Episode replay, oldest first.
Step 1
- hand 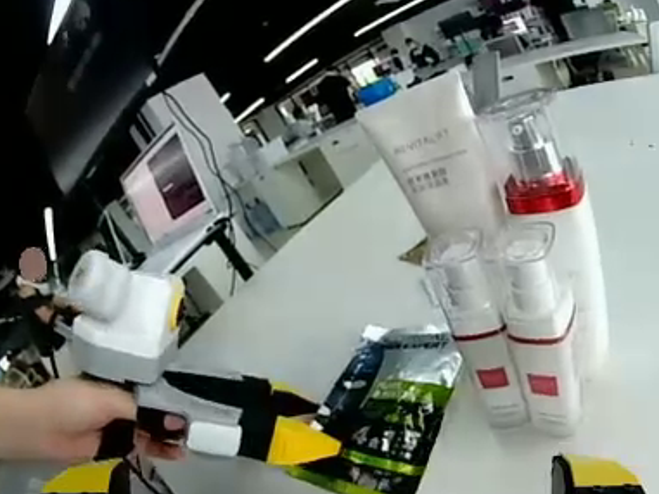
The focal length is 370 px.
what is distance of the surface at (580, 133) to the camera 0.50 m
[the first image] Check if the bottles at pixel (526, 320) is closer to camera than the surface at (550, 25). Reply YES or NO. YES
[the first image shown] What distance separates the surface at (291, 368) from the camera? 0.37 m
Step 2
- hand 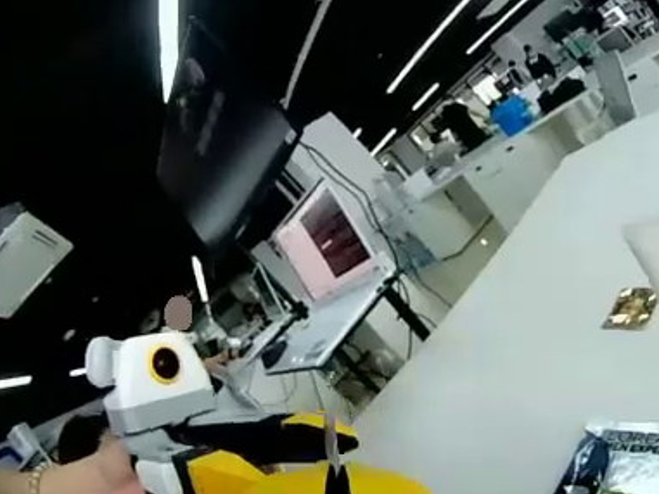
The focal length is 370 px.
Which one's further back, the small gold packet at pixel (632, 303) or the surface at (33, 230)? the surface at (33, 230)
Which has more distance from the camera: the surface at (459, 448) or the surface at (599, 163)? the surface at (599, 163)
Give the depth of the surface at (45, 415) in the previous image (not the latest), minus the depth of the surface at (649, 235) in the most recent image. 0.06 m
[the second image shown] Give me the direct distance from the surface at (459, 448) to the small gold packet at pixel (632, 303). 0.26 m
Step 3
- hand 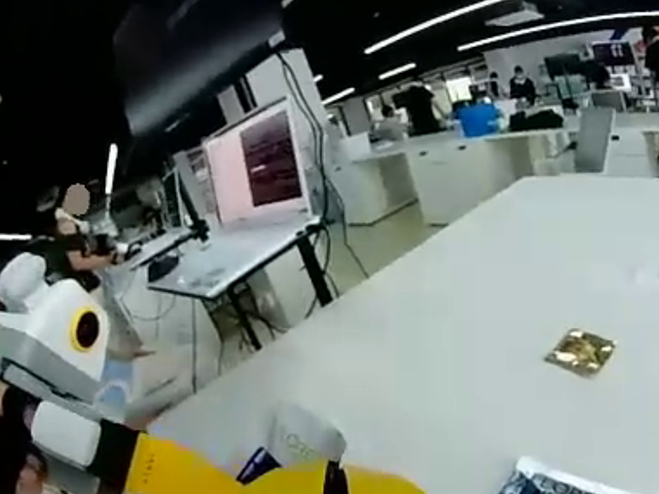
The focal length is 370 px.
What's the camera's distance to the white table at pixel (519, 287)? 0.47 m
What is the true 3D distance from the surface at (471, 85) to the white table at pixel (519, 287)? 5.54 m
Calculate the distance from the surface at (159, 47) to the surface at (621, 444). 0.94 m
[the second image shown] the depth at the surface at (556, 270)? 0.50 m
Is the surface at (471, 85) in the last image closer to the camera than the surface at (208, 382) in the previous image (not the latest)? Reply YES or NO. NO
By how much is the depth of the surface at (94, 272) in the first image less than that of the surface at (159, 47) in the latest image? 0.46 m
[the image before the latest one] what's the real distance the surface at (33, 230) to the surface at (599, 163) 3.02 m
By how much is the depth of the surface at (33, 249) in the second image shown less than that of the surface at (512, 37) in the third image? 2.40 m
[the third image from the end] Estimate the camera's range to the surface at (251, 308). 0.58 m
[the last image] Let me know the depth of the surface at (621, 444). 0.19 m
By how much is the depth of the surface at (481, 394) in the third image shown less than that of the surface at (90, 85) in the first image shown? 0.31 m
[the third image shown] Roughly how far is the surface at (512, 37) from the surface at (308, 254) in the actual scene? 5.72 m
